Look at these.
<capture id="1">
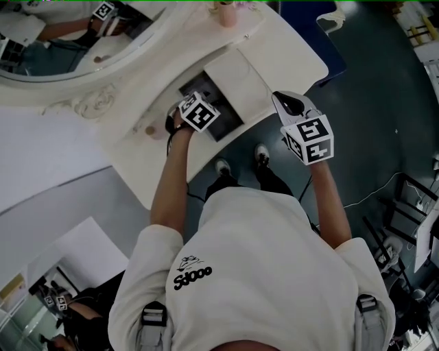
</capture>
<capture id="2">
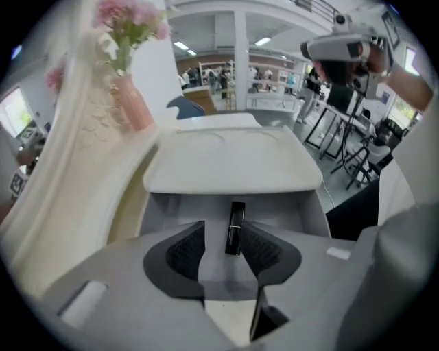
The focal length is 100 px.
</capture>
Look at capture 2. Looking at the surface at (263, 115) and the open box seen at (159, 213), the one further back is the surface at (263, 115).
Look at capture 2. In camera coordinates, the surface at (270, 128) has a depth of 19.5 cm.
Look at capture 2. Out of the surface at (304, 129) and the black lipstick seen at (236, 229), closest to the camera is the black lipstick seen at (236, 229).
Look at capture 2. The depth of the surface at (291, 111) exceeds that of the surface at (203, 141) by 229.9 cm.
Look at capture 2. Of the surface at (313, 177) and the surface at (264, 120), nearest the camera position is the surface at (313, 177).
